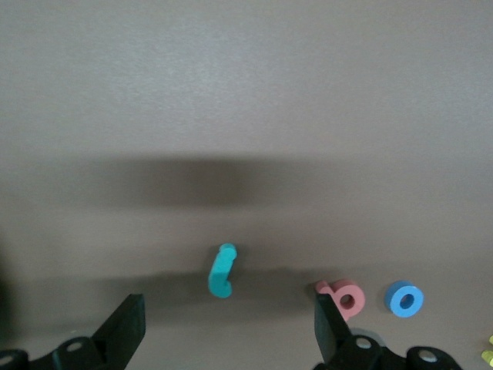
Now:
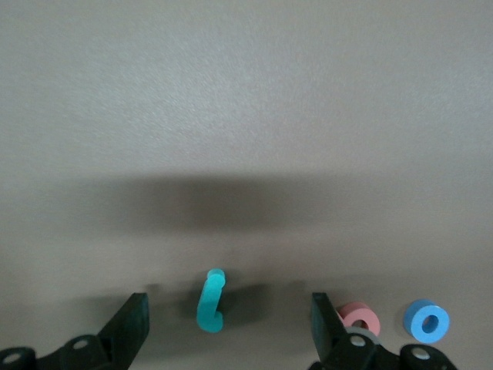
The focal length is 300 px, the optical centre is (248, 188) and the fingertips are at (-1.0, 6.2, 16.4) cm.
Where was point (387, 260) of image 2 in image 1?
[376, 245]
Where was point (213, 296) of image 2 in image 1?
[224, 267]
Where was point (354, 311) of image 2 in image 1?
[344, 286]
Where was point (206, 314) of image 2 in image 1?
[217, 282]
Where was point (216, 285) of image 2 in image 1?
[227, 258]
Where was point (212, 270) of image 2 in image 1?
[224, 244]
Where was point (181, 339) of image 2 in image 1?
[193, 303]
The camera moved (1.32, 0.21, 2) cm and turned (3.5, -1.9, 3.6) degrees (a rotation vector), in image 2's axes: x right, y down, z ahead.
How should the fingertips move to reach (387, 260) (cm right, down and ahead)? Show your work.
In image 1: (376, 245)
Lens distortion: small
Corrected for the turn = (376, 245) rotated by (-3.5, 1.9, -3.6) degrees = (394, 256)
Disparity in x = 394 - 387 = 7 px, too small to triangulate
Depth ≈ 17.4 cm
Right of the camera = (x - centre x) × depth / focal length = (387 - 248) × 17.4 / 300 = 8.1 cm
Down from the camera = (y - centre y) × depth / focal length = (260 - 188) × 17.4 / 300 = 4.2 cm
From the fingertips = (right, down, depth) - fingertips = (8.1, 4.2, 17.4) - (-1.0, 6.2, 16.4) = (9.1, -2.0, 1.0) cm
If I closed now, would that point be between the fingertips? no
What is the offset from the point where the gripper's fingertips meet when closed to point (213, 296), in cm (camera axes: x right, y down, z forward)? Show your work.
In image 1: (224, 267)
Lens distortion: small
Corrected for the turn = (224, 267) rotated by (-3.5, 1.9, -3.6) degrees = (239, 288)
Disparity in x = 239 - 213 = 26 px
Pixels from centre = 239 - 248 = -9 px
Depth = (focal length × move right - pixels from centre × move ahead) / disparity = (300 × 1.32 - (-9) × 2) / 26 = (396 - (-18)) / 26 = 414 / 26 = 15.9 cm
Right of the camera = (x - centre x) × depth / focal length = (213 - 248) × 15.9 / 300 = -1.9 cm
Down from the camera = (y - centre y) × depth / focal length = (296 - 188) × 15.9 / 300 = 5.7 cm
From the fingertips = (right, down, depth) - fingertips = (-1.9, 5.7, 15.9) - (-1.0, 6.2, 16.4) = (-0.9, -0.5, -0.5) cm
If I closed now, would that point be between the fingertips? yes
